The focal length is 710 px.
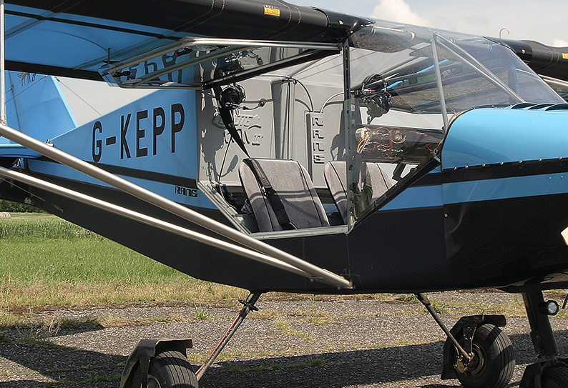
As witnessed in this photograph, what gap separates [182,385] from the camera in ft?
16.4

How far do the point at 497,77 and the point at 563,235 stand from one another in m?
1.68

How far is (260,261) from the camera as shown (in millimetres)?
4970

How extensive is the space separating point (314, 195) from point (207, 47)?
1.56 m

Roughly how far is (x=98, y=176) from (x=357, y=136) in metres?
1.74

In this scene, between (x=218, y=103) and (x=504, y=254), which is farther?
(x=218, y=103)

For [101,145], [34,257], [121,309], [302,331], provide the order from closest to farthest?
[101,145] < [302,331] < [121,309] < [34,257]

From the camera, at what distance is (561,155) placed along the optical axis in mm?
3718

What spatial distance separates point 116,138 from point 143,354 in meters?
2.66

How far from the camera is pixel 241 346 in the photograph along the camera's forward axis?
8.83 metres

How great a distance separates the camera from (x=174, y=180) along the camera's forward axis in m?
6.42

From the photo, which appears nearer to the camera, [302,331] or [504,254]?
[504,254]

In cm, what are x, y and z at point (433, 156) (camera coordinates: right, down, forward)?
(94, -23, 436)

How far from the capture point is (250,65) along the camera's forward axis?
19.9ft

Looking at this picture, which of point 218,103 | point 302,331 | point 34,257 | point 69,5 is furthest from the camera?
point 34,257

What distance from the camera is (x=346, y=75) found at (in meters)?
5.26

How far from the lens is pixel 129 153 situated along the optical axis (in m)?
7.02

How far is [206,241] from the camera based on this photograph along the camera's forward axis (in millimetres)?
4813

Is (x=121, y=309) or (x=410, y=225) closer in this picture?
(x=410, y=225)

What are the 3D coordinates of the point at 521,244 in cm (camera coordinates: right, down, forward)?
(136, 29, 397)

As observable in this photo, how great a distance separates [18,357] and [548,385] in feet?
19.9

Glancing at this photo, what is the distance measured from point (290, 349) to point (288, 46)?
4.41 meters

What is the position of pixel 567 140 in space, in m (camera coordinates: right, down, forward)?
(1.54, -0.29, 3.73)
